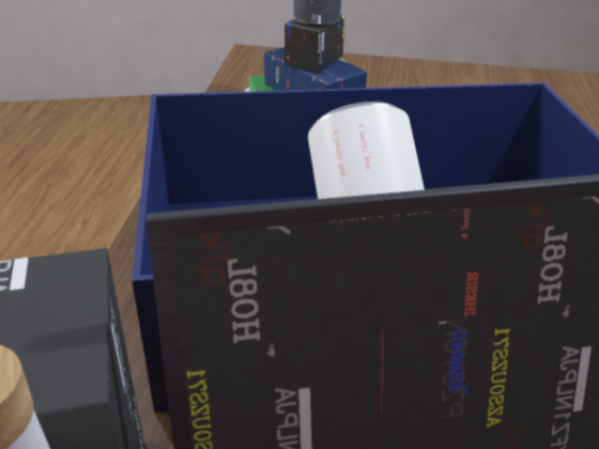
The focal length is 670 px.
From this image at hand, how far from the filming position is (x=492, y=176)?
71.0 cm

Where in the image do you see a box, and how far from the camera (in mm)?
(61,354), 298 mm

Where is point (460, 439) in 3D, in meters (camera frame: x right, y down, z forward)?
(0.090, 0.120, 0.371)

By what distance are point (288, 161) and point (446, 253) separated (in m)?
0.359

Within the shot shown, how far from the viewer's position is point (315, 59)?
751 mm

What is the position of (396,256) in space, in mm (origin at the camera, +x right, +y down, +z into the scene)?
(47, 15, 322)

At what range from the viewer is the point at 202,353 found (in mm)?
321

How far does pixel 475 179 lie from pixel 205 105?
29.3cm

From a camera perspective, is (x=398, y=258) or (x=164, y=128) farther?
(x=164, y=128)

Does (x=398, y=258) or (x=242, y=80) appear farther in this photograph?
(x=242, y=80)

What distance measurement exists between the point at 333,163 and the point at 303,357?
161mm

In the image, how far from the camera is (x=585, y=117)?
2.844 ft

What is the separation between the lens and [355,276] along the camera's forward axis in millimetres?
322

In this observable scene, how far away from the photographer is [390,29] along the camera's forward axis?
9.196ft

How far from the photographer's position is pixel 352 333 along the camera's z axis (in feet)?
1.092

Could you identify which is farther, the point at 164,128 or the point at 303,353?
the point at 164,128

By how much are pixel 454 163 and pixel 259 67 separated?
0.390 meters

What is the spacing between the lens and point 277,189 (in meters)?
0.684
